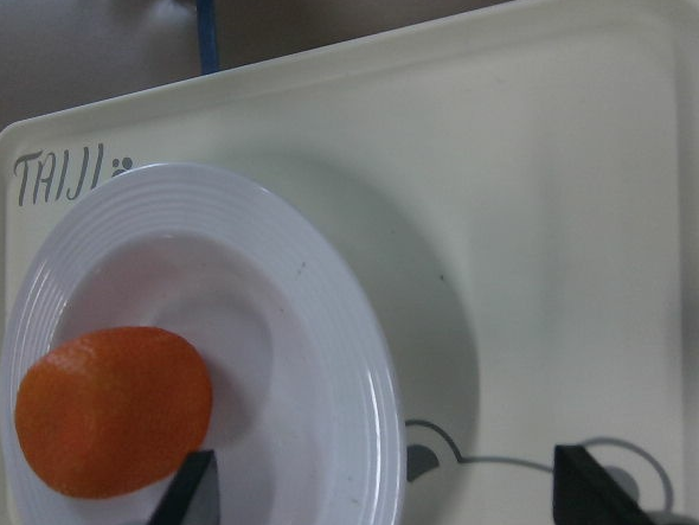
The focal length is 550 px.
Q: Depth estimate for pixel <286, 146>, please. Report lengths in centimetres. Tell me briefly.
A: The distance from the camera to pixel <286, 146> is 24.8 centimetres.
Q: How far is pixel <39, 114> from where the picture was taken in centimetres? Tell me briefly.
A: From the lens, pixel <39, 114> is about 33.1 centimetres away.
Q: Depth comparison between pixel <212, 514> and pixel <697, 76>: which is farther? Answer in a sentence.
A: Out of pixel <212, 514> and pixel <697, 76>, the one further from the camera is pixel <697, 76>.
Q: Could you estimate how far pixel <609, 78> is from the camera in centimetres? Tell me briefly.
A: Pixel <609, 78> is at a depth of 18.9 centimetres.
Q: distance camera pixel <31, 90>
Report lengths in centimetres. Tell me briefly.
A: The picture puts pixel <31, 90> at a depth of 33.5 centimetres.
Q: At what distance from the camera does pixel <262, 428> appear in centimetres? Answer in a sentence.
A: In this image, the depth of pixel <262, 428> is roughly 25.0 centimetres.
